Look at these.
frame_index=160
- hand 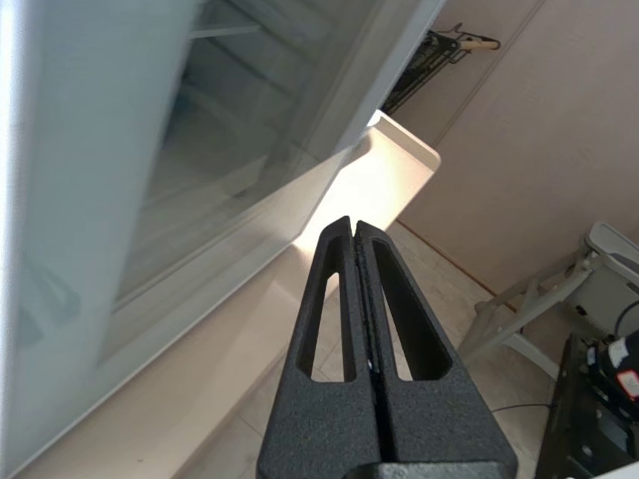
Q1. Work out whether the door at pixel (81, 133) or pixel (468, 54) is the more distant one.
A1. pixel (468, 54)

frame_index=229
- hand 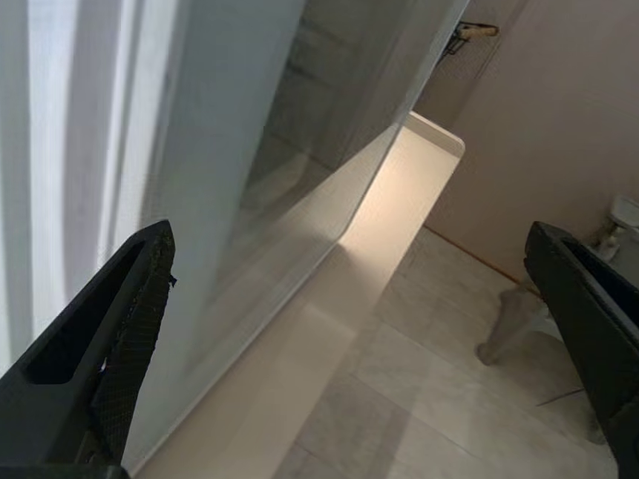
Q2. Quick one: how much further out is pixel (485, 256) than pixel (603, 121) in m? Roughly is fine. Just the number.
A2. 0.43

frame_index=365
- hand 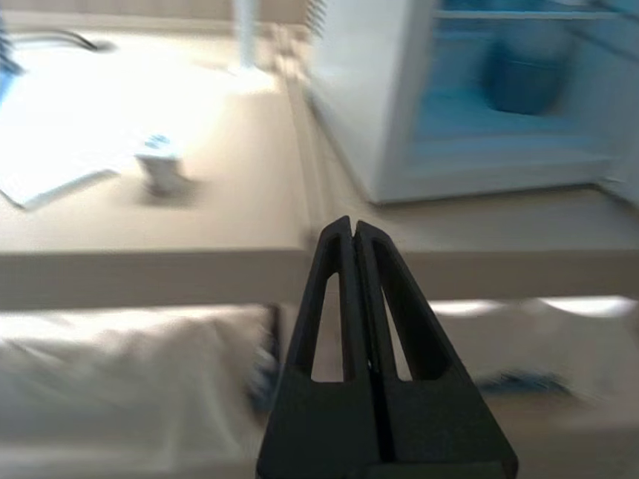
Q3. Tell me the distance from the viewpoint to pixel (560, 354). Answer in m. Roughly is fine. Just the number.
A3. 0.90

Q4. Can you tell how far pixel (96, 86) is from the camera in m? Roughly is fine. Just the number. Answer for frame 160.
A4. 0.14

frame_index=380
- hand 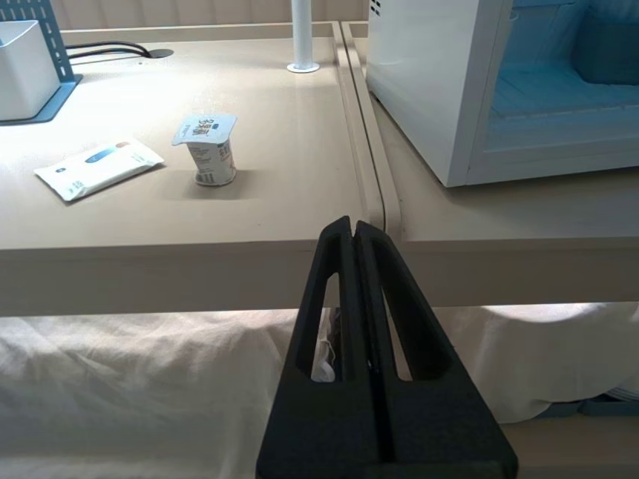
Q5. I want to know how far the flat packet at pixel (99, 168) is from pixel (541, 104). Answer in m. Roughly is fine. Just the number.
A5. 0.53

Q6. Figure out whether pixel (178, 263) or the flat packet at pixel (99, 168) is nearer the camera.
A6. pixel (178, 263)

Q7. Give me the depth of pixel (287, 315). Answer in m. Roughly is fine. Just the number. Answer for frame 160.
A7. 0.50

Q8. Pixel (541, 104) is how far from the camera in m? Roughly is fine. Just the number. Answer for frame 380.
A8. 0.58

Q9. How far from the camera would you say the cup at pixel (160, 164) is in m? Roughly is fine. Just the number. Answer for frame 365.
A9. 0.55

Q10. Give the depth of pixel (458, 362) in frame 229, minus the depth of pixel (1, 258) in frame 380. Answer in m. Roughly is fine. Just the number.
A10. 1.25

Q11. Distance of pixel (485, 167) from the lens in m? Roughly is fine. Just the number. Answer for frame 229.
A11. 1.98

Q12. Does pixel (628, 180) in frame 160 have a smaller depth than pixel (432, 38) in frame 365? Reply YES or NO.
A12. NO

